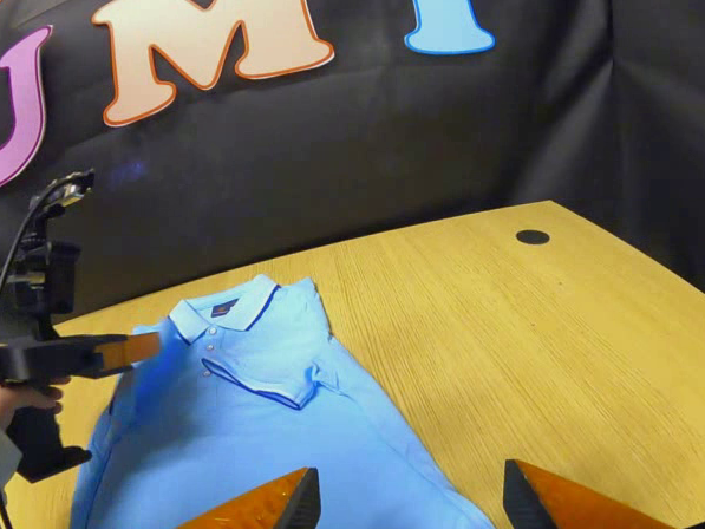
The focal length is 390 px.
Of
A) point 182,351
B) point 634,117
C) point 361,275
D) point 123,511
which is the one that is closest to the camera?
point 123,511

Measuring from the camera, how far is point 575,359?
0.306 metres

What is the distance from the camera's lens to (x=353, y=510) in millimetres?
219

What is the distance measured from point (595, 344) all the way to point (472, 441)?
180mm

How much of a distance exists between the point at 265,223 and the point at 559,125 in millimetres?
606

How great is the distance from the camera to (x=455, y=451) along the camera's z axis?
0.250 m

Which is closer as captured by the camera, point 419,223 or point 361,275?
point 361,275

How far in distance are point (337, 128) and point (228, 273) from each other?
0.317 m

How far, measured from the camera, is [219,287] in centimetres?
57.7

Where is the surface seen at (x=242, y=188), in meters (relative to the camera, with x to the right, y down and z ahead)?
(-0.175, -0.139, 0.572)

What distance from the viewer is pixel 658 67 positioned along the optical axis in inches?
18.35

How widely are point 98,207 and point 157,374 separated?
0.337 meters

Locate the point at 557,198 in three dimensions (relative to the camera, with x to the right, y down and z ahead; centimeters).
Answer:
(43.5, -17.5, 72.2)

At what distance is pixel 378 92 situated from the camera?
0.546m

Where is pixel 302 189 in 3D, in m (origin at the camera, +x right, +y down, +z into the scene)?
(-0.082, -0.138, 0.596)

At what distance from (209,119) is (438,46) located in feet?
1.260

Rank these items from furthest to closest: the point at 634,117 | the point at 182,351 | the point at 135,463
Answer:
1. the point at 634,117
2. the point at 182,351
3. the point at 135,463

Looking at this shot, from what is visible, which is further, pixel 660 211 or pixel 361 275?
pixel 660 211

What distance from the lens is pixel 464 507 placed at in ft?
0.658

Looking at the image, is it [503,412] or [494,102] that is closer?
[503,412]

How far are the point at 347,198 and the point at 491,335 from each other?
0.364 metres

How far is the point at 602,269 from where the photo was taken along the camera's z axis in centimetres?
43.2

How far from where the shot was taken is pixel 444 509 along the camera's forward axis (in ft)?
0.674
